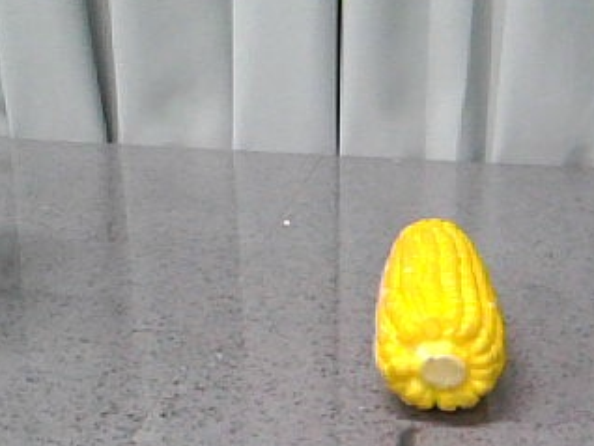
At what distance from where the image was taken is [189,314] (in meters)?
0.45

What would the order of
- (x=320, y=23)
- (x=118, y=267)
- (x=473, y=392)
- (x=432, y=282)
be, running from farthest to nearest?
(x=320, y=23) > (x=118, y=267) > (x=432, y=282) > (x=473, y=392)

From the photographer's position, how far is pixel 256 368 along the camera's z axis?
392mm

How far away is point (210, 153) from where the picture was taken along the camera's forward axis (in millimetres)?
782

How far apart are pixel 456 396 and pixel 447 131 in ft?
1.49

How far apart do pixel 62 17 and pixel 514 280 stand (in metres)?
0.47

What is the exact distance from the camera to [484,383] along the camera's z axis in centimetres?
33.6

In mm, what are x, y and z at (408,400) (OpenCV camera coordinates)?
(42, 67, 344)

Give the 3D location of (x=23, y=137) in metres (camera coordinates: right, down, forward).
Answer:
(-0.234, -0.073, 0.825)

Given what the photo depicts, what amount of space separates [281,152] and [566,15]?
0.26 m

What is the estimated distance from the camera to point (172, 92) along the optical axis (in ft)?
2.62

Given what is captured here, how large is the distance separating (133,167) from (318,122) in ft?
0.52

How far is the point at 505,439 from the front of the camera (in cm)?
33.3

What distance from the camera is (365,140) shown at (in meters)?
0.78

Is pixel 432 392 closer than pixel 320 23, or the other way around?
pixel 432 392

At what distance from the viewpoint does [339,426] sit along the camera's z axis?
34.4 cm

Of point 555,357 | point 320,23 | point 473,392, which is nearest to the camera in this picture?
point 473,392

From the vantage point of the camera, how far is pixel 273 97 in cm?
78.0

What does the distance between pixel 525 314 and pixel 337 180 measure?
0.28 metres

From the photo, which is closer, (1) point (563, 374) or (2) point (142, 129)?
(1) point (563, 374)

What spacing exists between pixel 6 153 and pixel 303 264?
355 millimetres

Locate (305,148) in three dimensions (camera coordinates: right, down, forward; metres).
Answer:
(0.008, -0.063, 0.789)
